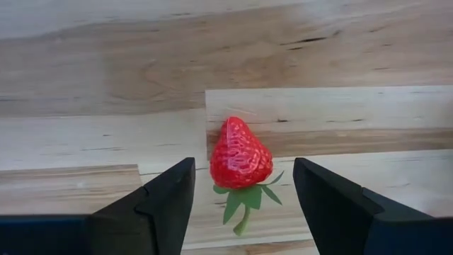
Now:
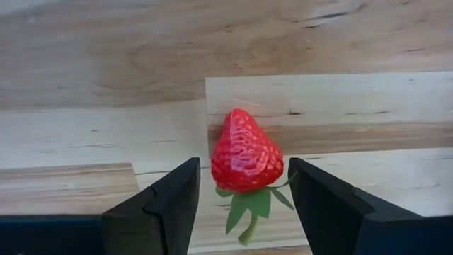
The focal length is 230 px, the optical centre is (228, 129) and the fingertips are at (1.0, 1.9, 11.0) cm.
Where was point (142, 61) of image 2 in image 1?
[151, 76]
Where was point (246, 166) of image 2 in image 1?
[241, 166]
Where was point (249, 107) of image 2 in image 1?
[243, 115]
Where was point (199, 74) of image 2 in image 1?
[200, 87]
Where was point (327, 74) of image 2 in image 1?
[310, 88]
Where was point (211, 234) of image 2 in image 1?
[208, 231]
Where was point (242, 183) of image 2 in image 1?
[237, 180]
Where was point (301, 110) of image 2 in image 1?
[288, 117]
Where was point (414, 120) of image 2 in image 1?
[385, 127]
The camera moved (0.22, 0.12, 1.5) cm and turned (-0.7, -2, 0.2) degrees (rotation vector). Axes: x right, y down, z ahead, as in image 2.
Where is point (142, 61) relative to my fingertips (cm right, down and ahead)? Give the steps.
Match in image 1: (151, 76)
Lens distortion: small
With the camera's turn undone = (151, 76) rotated by (0.7, 2, -0.2) degrees = (159, 74)
Shift in x = 159 − 142 = 17 px
Pixels from centre = 159 − 228 = -69 px
Depth = (focal length × move right − pixels from centre × move ahead) / shift = (230 × 0.22 − (-69) × 1.5) / 17 = (50.6 − (-103.5)) / 17 = 154.1 / 17 = 9.1 cm
Right of the camera = (x − centre x) × depth / focal length = (142 − 228) × 9.1 / 230 = -3.4 cm
Down from the camera = (y − centre y) × depth / focal length = (61 − 129) × 9.1 / 230 = -2.7 cm
From the fingertips = (right, down, depth) − fingertips = (-3.4, -2.7, 9.1) − (1.0, 1.9, 11.0) = (-4.4, -4.6, -1.9) cm
Would the fingertips close on that exact spot? no
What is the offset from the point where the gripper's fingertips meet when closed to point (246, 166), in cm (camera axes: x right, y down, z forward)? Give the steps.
Match in image 1: (241, 166)
Lens distortion: small
With the camera's turn undone = (241, 166) rotated by (0.7, 2, -0.2) degrees = (249, 163)
Shift in x = 249 − 246 = 3 px, too small to triangulate
Depth ≈ 8.9 cm
Right of the camera = (x − centre x) × depth / focal length = (246 − 228) × 8.9 / 230 = 0.7 cm
Down from the camera = (y − centre y) × depth / focal length = (166 − 129) × 8.9 / 230 = 1.4 cm
From the fingertips = (right, down, depth) − fingertips = (0.7, 1.4, 8.9) − (1.0, 1.9, 11.0) = (-0.3, -0.5, -2.1) cm
Would the fingertips close on that exact spot? maybe
